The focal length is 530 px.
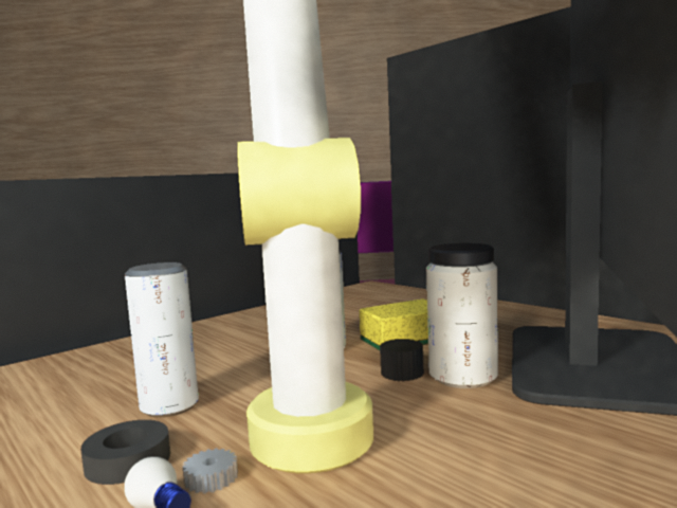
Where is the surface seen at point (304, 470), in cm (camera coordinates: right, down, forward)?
(-2.4, 15.0, 36.6)

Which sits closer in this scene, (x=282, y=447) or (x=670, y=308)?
(x=670, y=308)

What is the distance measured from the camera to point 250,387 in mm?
532

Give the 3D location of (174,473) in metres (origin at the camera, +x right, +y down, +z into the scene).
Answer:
(-0.106, 0.142, 0.339)

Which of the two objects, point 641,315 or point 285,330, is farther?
point 641,315

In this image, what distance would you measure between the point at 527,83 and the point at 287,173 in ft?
2.105

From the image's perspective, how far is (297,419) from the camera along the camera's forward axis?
0.377m

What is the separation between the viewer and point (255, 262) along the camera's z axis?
0.924 metres

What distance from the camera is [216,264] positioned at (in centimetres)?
87.3

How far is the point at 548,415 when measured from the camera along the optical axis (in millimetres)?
440

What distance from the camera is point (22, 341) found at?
691mm

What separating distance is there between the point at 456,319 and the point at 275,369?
0.616 ft

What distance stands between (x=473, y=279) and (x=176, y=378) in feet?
0.927

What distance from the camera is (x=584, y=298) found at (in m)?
0.511

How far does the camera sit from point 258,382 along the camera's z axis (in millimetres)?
545

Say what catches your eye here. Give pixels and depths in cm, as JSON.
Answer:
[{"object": "jar", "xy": [462, 314], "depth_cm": 48.7}, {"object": "gear", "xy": [209, 470], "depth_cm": 35.7}, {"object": "sponge", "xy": [395, 322], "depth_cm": 61.8}]

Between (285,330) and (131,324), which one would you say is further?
(131,324)

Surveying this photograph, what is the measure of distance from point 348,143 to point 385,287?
63.7 cm
